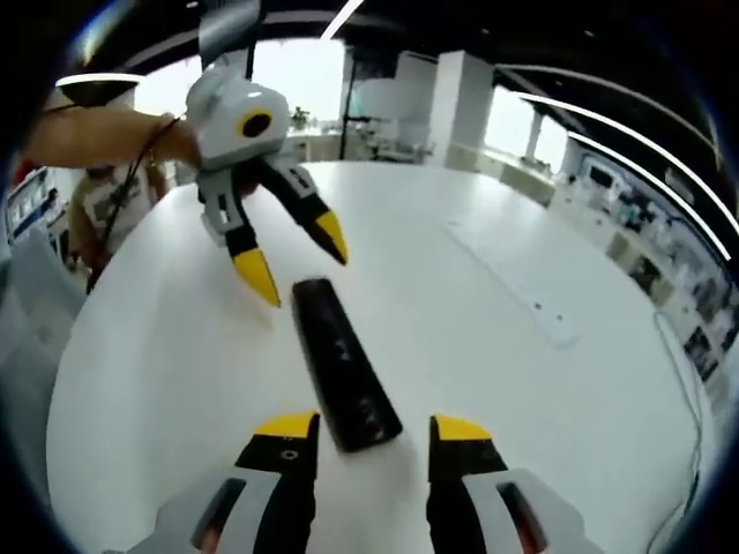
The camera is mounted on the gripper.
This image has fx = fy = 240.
Please report the distance between the lens and the point at 539,121.
roughly 114.8 inches
Please report the distance between the lens and the point at 195,302.
roughly 7.9 inches
Please report the distance between the lens and the point at 512,443.
roughly 5.2 inches
Please report the distance between the lens and the point at 464,177.
roughly 29.5 inches
Please report the distance between the lens and the point at 228,193.
roughly 6.4 inches
Please report the distance between the lens and the point at 400,381.
roughly 6.7 inches
Work out how far the point at 164,358 is from the camera's viewpoint.
roughly 5.9 inches
